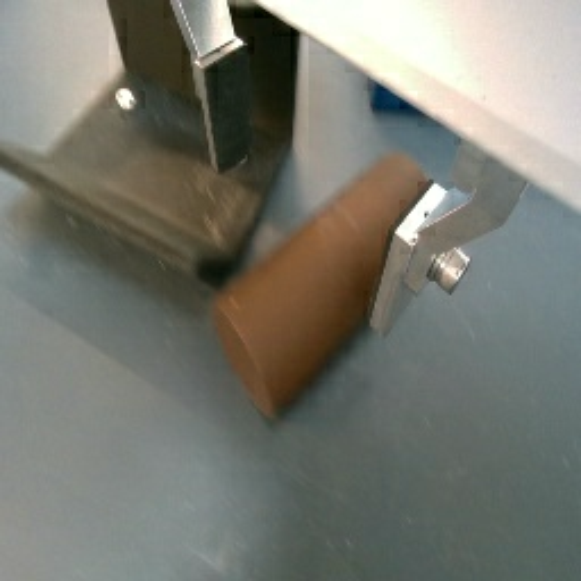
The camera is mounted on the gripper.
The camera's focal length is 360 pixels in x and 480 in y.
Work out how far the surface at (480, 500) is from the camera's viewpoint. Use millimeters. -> Its depth is about 139 millimeters.
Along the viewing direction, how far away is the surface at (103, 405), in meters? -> The surface at (103, 405) sits about 0.148 meters away.
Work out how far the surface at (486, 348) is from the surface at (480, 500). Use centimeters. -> About 5.3 centimeters, straight-line.
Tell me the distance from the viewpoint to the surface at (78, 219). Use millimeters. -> 187 millimeters or so.
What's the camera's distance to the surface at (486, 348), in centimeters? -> 16.7 centimeters.
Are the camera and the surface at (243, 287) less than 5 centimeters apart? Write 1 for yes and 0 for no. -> 0
